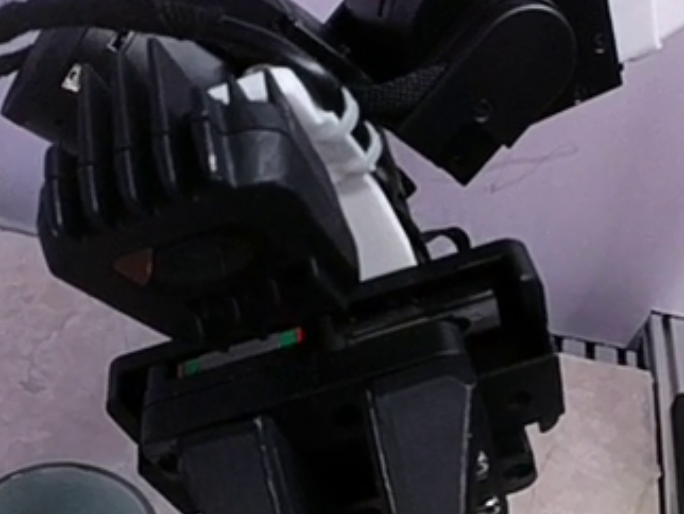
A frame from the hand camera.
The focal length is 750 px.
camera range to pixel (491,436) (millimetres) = 165
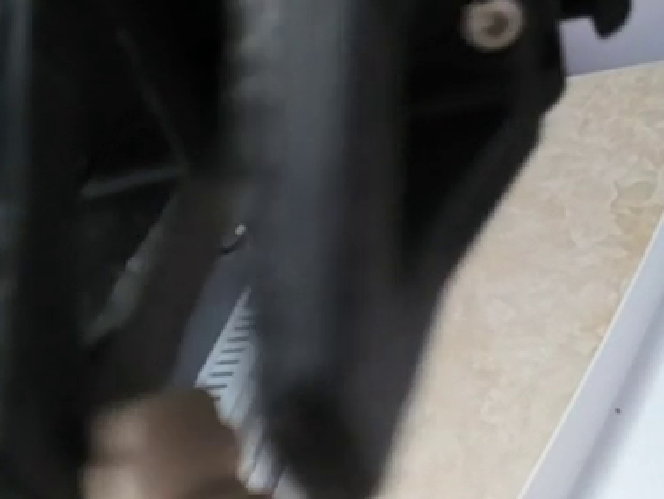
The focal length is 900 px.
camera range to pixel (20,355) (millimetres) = 62
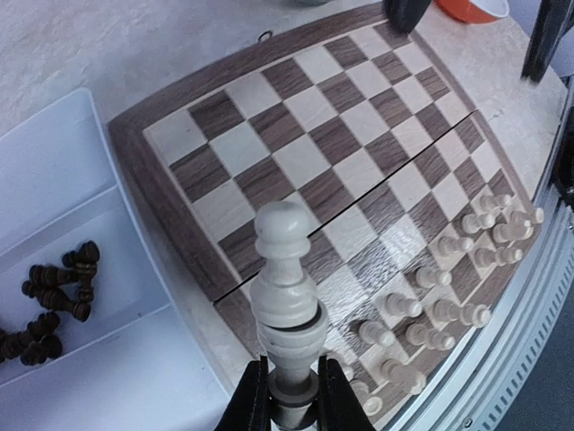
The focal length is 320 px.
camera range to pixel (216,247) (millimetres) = 192
